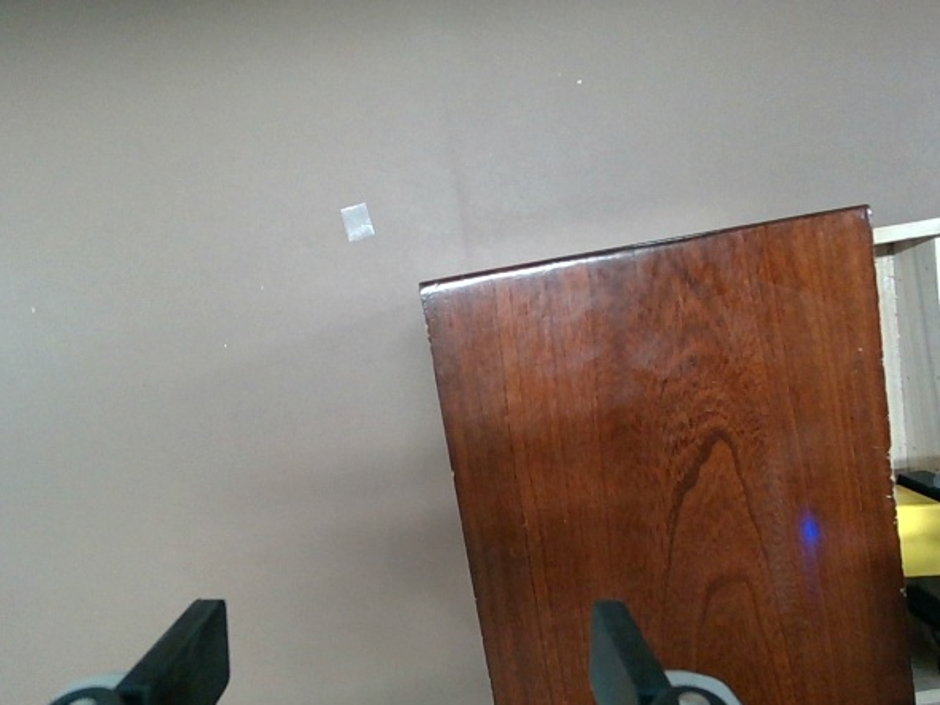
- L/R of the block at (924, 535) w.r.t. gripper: right
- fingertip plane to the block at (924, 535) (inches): 9.0
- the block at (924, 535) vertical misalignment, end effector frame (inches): down: 2.0
